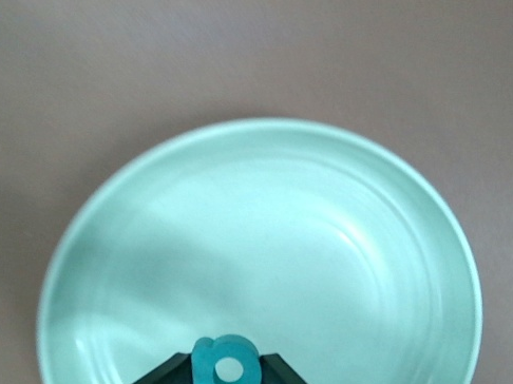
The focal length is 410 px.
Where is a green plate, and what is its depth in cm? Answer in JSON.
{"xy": [284, 234], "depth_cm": 19.4}
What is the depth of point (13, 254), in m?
0.192
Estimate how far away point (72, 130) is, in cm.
18.4
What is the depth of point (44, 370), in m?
0.176
